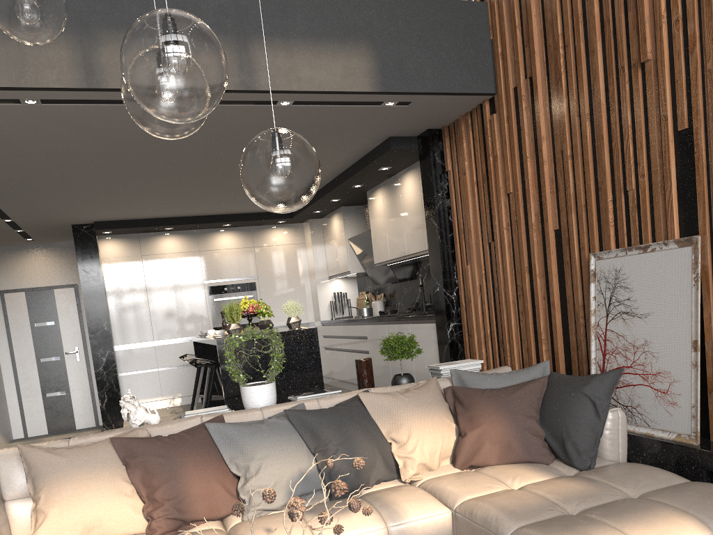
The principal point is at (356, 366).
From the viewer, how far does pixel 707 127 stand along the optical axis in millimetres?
2792

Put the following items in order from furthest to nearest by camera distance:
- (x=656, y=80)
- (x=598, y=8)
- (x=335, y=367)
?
(x=335, y=367), (x=598, y=8), (x=656, y=80)

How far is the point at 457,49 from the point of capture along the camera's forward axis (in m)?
4.08

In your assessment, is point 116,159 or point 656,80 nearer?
point 656,80

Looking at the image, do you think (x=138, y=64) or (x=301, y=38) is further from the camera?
(x=301, y=38)

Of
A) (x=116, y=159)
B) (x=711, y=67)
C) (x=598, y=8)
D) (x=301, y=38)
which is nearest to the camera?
(x=711, y=67)

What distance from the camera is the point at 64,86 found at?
329 cm

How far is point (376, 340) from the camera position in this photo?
6643 mm

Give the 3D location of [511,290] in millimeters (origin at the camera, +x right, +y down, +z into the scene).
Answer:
(1111, -549, 4371)

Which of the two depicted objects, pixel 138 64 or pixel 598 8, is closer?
pixel 138 64

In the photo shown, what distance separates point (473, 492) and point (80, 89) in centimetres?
299

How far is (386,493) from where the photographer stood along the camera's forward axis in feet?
9.64

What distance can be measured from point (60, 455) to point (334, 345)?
5401mm

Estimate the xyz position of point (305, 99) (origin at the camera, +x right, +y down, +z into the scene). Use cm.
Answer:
(-33, -171, 391)

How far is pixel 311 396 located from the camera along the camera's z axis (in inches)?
147

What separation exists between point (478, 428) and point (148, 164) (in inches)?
140

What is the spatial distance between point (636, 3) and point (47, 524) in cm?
373

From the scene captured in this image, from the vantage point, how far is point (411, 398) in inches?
132

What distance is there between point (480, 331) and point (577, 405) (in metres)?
1.73

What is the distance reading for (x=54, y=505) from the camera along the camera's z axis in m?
2.67

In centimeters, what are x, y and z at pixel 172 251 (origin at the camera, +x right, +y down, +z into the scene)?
(-243, -151, 803)

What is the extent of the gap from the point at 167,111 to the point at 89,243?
669 cm

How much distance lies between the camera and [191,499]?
279cm
